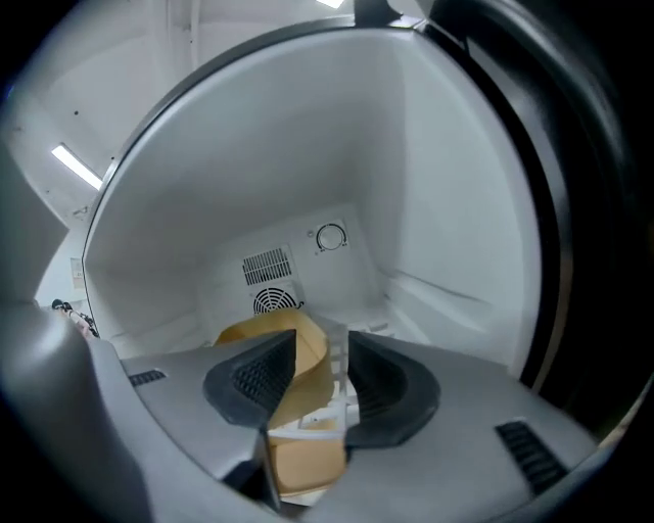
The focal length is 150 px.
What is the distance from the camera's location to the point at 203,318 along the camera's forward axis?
0.857 ft

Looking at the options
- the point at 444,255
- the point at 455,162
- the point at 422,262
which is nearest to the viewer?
the point at 455,162

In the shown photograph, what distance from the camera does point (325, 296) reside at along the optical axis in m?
0.247

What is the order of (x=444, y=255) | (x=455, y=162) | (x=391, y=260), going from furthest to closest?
(x=391, y=260) > (x=444, y=255) > (x=455, y=162)

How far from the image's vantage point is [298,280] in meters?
0.251

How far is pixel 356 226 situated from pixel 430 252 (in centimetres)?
16.7

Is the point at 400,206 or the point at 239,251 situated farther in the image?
the point at 239,251

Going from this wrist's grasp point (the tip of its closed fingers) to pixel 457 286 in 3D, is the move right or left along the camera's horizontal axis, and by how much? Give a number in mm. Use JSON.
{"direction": "right", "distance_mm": 65}

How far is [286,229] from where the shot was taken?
24.5 cm

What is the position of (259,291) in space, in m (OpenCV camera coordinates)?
(-0.119, 0.063, 0.259)

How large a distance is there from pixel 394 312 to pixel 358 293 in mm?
77

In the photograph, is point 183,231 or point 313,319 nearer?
point 183,231

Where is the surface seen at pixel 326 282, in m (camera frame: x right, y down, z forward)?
(0.001, 0.042, 0.246)

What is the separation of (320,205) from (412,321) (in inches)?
7.25

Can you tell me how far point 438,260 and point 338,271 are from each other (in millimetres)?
181

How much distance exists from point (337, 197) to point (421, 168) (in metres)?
0.161

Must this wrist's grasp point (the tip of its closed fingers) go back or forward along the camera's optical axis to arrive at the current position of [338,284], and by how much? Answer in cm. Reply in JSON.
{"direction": "forward", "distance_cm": 13.7}

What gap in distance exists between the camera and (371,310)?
0.785ft

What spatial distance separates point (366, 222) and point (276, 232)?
0.145 m

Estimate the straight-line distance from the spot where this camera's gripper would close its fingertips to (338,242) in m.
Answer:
0.155

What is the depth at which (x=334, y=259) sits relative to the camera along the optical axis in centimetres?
24.2

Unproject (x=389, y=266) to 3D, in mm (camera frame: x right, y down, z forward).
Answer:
(64, 9, 146)

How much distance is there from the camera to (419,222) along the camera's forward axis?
0.240ft

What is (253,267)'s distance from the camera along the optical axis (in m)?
0.258

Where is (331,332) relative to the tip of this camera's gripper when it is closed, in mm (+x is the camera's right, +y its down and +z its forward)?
(17, 79, 146)

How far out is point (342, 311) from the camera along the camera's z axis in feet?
0.806
